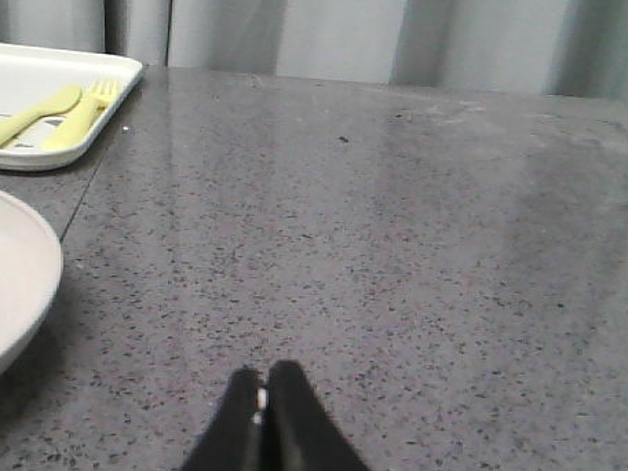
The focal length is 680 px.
Operator: What distance is pixel (132, 69) from the camera at? Tell me briefly.
Robot: Somewhere near 60.0 centimeters.
Operator: From the camera, how far is pixel (77, 91)? Tell me briefly.
Robot: 52.2 centimeters, roughly.
Operator: What distance is pixel (609, 328) from the camera at? Tell me briefly.
Robot: Looks like 31.9 centimeters.
Operator: By what amount is pixel (340, 127) deeper than pixel (212, 178)? Tell me briefly.
Robot: About 12.9 centimeters further away.
Operator: Work out how far pixel (139, 342) is from the camera's viewpoint. Tell me briefly.
Robot: Maybe 26.1 centimeters.
Operator: Report the depth value at pixel (72, 103). Tell me briefly.
Robot: Somewhere near 49.8 centimeters.
Operator: Distance from pixel (77, 91) to pixel (212, 178)? Tell me briefly.
Robot: Just about 17.6 centimeters.
